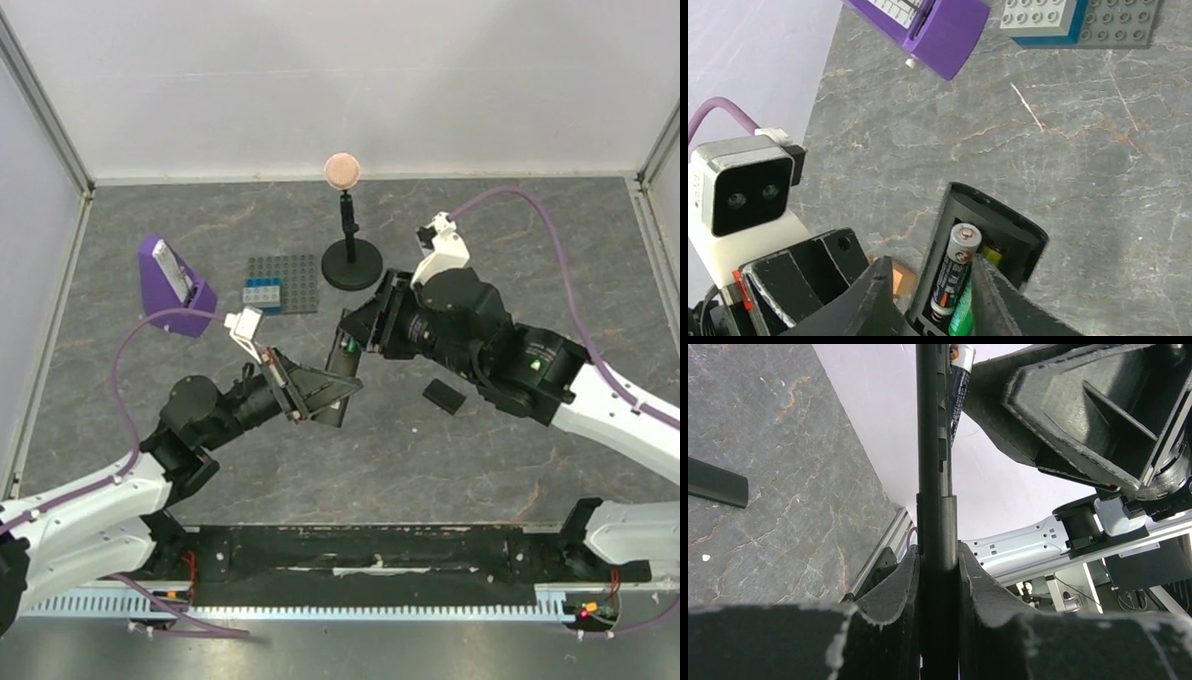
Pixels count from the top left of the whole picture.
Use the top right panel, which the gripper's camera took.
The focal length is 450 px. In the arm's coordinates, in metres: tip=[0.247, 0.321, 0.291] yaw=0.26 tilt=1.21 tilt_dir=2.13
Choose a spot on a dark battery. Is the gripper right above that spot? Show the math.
Dark battery: pixel (951, 271)
Where the gripper would land: (953, 269)
Error right in the image ≈ -0.001 m
Error up in the image ≈ -0.001 m
Image right, in the arm's axes = (cos(yaw), sin(yaw)) = (cos(0.26), sin(0.26)) = (0.966, 0.257)
Image up, in the arm's axes = (-sin(yaw), cos(yaw)) = (-0.257, 0.966)
Move = error right * image right + error up * image up = -0.001 * (0.966, 0.257) + (-0.001) * (-0.257, 0.966) = (-0.001, -0.001) m
Target = tip + move = (0.247, 0.321) + (-0.001, -0.001) = (0.246, 0.320) m
Length of the move = sqrt((-0.001)^2 + (-0.001)^2) = 0.001 m
Lined up (within 0.02 m)? 0.001 < 0.02, so yes
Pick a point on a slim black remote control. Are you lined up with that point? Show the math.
Slim black remote control: pixel (995, 232)
Where the gripper would land: (953, 269)
Error right in the image ≈ 0.019 m
Error up in the image ≈ 0.010 m
Image right, in the arm's axes = (cos(yaw), sin(yaw)) = (cos(0.26), sin(0.26)) = (0.966, 0.257)
Image up, in the arm's axes = (-sin(yaw), cos(yaw)) = (-0.257, 0.966)
Move = error right * image right + error up * image up = 0.019 * (0.966, 0.257) + 0.010 * (-0.257, 0.966) = (0.016, 0.015) m
Target = tip + move = (0.247, 0.321) + (0.016, 0.015) = (0.263, 0.336) m
Length of the move = sqrt(0.016^2 + 0.015^2) = 0.022 m
Lined up (within 0.02 m)? 0.022 >= 0.02, so no
